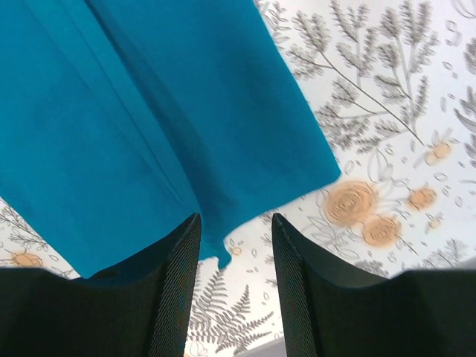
Q: lateral delta fingertips to the teal cloth at (151,113)
A: Left 5.1 centimeters
Q: Question for the scene: gripper goes 10 centimeters ahead in its facing direction — is the teal cloth at (151,113) still beyond it? Reply YES or NO.
A: NO
